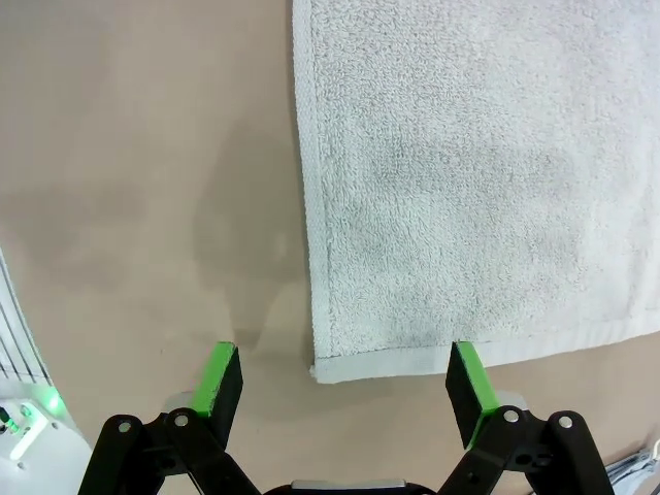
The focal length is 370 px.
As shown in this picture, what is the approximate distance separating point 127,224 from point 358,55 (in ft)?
0.355

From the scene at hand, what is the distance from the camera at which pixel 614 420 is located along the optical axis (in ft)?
0.642

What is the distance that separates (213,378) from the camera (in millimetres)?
108

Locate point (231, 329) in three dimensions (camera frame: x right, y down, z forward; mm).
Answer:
(-42, 32, 152)

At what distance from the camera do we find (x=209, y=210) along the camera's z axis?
0.134 m

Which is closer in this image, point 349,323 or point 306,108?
point 306,108

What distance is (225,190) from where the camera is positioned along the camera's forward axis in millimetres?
131

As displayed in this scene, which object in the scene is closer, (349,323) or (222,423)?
(222,423)

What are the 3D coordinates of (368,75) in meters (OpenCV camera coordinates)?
(0.013, -0.061, 0.119)

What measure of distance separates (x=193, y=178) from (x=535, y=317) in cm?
16.0

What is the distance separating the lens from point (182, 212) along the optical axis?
0.437ft

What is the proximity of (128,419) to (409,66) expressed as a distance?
0.466 feet

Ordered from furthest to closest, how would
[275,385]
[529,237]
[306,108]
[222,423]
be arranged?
[275,385], [529,237], [306,108], [222,423]

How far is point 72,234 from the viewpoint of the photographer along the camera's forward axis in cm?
13.4

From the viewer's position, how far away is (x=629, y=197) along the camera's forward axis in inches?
5.39

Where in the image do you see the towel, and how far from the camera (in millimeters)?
[464, 175], 132 millimeters

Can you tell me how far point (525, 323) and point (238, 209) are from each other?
13.6 centimetres

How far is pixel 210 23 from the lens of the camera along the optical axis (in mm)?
109
